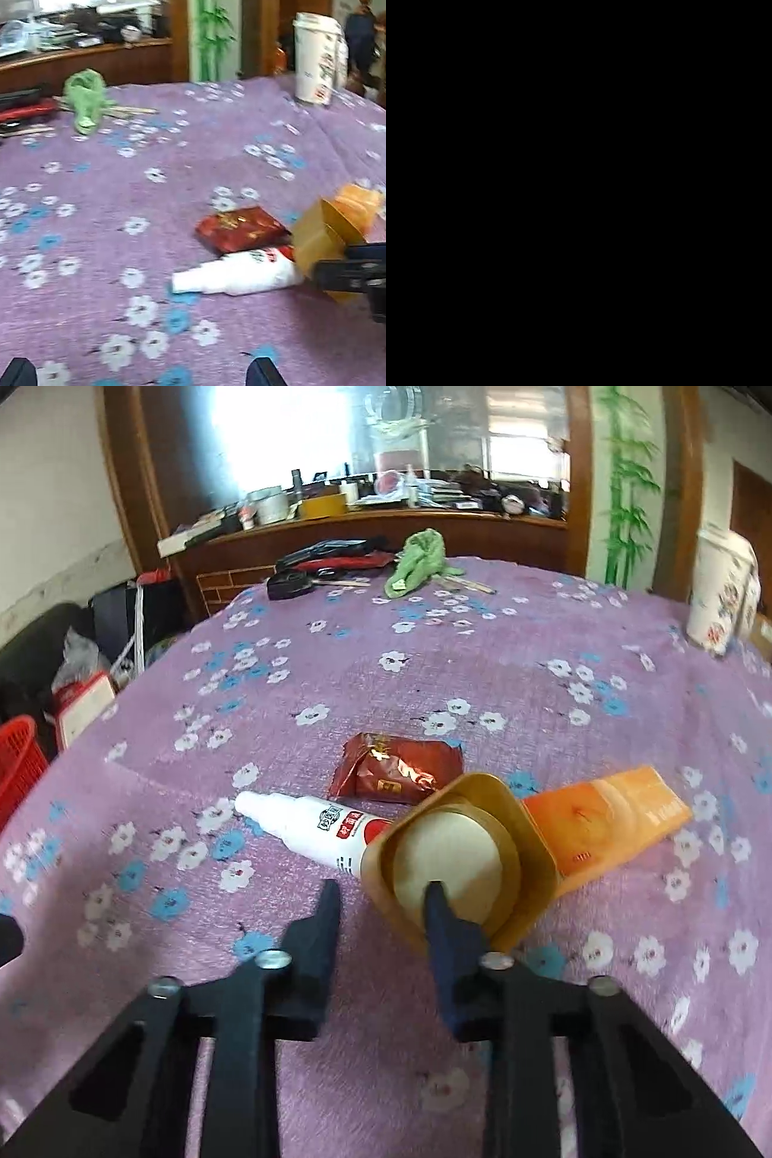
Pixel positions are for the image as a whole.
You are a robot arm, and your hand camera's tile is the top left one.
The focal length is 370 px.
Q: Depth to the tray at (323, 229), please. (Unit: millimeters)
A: about 232 millimeters
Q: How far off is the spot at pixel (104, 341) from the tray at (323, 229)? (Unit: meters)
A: about 0.163 meters
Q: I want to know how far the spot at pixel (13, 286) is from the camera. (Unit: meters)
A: about 0.255 meters
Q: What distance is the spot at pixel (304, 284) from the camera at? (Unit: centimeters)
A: about 27.0 centimeters
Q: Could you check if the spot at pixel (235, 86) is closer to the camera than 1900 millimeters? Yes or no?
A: yes
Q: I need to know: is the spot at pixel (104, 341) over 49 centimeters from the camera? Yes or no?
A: no
